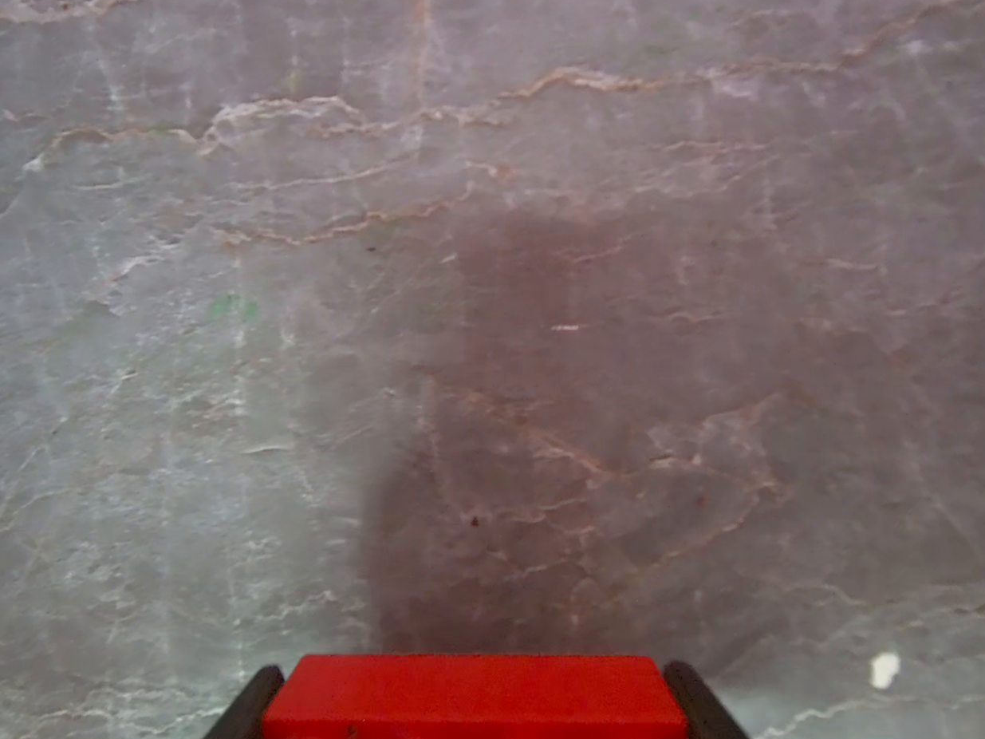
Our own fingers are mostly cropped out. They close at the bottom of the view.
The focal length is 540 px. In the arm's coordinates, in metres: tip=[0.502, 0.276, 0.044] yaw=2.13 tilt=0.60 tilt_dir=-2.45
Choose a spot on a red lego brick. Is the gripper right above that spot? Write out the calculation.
Red lego brick: at (474, 722)
Spot straight below the gripper: (479, 702)
Error right in the picture ≈ 0.001 m
Error up in the picture ≈ 0.006 m (as if seen from straight overhead; perspective puts the point's pixel below the landing spot)
Picture right, in the arm's axes = (cos(yaw), sin(yaw)) = (cos(2.13), sin(2.13)) = (-0.531, 0.848)
Picture up, in the arm's axes = (-sin(yaw), cos(yaw)) = (-0.848, -0.531)
Move = error right × picture right + error up × picture up = 0.001 × (-0.531, 0.848) + 0.006 × (-0.848, -0.531) = (-0.006, -0.002) m
Goal = tip + move = (0.502, 0.276) + (-0.006, -0.002) = (0.496, 0.274) m
Length of the move = √((-0.006)² + (-0.002)²) = 0.006 m
Lined up (within 0.02 m)? 0.006 < 0.02, so yes
